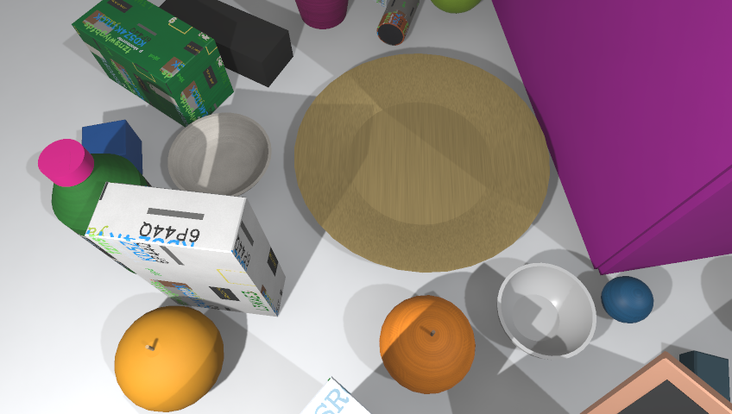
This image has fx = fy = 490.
I need to know: is the ball at x=627, y=299 nearer the camera than the block at x=238, y=37 is? Reply YES or NO. Answer: YES
The surface at x=197, y=368 is it farther from camera than the bowl at x=546, y=311? Reply YES or NO. Answer: NO
How far away from the viewer does the box at x=156, y=58 sit, in inches? Answer: It's 18.1 inches away.
Of the surface at x=404, y=391 and the surface at x=399, y=203, which one is farther from the camera? Answer: My answer is the surface at x=399, y=203.
From where the camera is, is the surface at x=172, y=377 the more distant one compared to the surface at x=467, y=212? Reply YES or NO. Answer: NO
Does the camera see the surface at x=194, y=411 at a greater distance than the surface at x=413, y=8? Reply YES or NO. Answer: NO
